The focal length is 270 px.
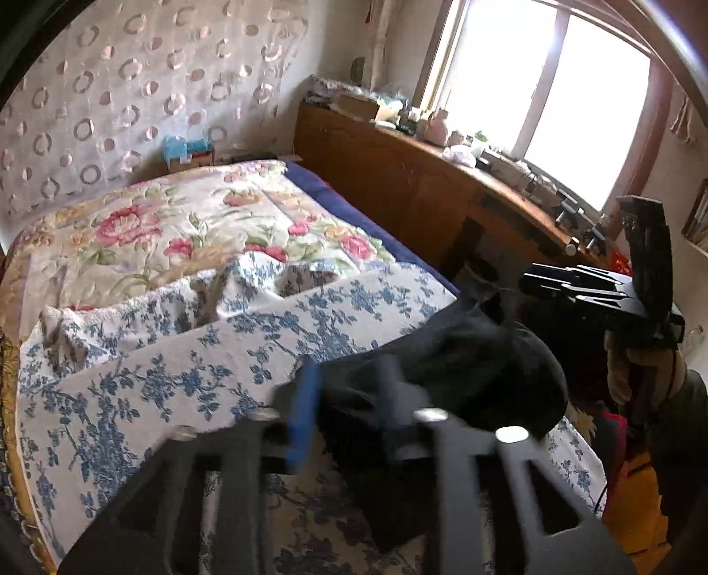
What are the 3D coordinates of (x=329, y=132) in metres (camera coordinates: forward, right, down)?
(1.539, -0.119, -1.074)

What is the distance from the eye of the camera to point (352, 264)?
72.1 centimetres

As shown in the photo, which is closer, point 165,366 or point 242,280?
point 165,366

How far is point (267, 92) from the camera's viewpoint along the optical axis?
137.6cm

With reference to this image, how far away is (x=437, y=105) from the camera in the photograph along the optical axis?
53.99 inches

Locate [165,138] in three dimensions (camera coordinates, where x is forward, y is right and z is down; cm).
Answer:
(118.3, -112.1, -98.0)

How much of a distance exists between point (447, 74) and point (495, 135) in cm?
52.8

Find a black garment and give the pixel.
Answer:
(478,367)

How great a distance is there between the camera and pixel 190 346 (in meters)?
0.20

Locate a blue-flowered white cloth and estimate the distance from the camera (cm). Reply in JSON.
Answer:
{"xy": [186, 367], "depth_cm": 18.8}

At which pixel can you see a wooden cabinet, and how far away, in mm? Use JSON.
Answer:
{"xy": [398, 177], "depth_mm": 1337}

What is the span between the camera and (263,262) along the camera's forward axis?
621mm

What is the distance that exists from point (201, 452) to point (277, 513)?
0.12 m

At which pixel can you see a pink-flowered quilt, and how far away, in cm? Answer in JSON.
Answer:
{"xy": [186, 226], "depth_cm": 72.4}

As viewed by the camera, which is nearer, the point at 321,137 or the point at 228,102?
the point at 228,102

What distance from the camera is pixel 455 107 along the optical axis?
130.0 cm

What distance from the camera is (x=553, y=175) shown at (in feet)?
3.46

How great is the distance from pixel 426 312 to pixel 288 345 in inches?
6.18

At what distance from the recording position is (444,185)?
1176mm

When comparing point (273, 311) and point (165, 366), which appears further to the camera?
point (273, 311)

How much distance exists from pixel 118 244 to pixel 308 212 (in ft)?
2.14
